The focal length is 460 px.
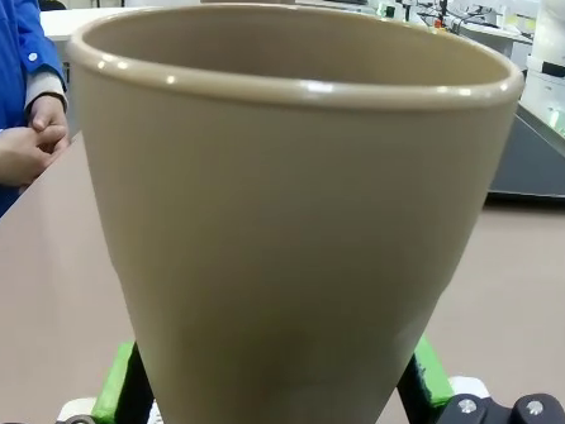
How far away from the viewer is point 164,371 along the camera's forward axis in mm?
88

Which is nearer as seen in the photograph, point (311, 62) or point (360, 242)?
point (360, 242)

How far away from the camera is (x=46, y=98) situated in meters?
0.55

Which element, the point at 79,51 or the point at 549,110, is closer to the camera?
the point at 79,51

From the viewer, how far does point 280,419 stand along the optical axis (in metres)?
0.09

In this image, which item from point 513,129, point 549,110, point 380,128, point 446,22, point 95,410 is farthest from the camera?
point 446,22

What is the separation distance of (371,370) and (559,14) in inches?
37.64

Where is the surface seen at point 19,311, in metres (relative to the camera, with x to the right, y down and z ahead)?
(-0.145, 0.057, 0.223)

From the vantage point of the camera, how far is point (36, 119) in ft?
1.65

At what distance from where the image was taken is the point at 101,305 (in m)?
0.24

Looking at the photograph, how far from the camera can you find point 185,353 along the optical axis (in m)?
0.08

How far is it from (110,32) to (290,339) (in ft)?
0.23

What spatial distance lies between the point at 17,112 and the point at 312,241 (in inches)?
23.56

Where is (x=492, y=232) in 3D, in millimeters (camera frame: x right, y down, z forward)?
(160, 17, 328)

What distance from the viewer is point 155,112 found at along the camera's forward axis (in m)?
0.05

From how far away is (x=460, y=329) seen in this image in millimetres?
239

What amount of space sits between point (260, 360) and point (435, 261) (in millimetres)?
33

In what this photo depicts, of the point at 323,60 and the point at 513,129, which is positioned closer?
the point at 323,60

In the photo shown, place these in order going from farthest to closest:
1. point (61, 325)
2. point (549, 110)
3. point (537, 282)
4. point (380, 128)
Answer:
1. point (549, 110)
2. point (537, 282)
3. point (61, 325)
4. point (380, 128)

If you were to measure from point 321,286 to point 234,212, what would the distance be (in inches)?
0.68

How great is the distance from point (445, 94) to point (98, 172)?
0.167 feet

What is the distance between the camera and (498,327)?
0.24 meters

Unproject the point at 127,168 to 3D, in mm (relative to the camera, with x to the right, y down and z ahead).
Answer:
(-21, -6, 60)
